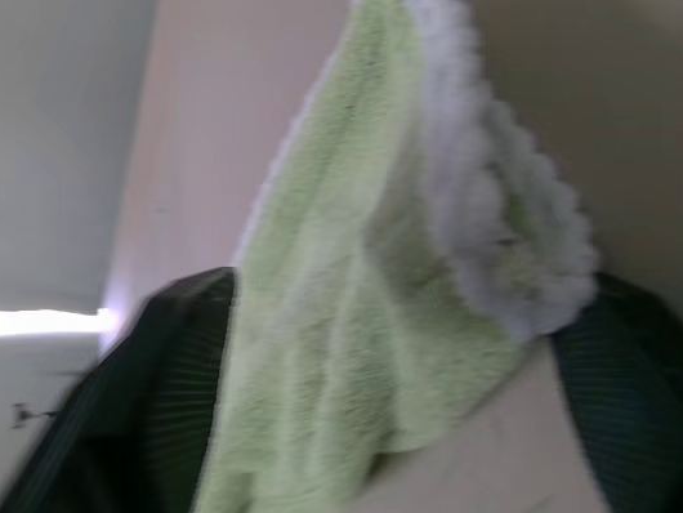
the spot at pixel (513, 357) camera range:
0.092 m
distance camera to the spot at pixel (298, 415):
0.151 m
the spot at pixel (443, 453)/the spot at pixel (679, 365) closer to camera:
the spot at pixel (679, 365)
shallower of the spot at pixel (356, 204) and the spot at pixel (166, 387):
the spot at pixel (166, 387)
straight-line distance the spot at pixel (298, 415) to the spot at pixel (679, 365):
0.107 m
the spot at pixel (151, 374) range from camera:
0.063 m
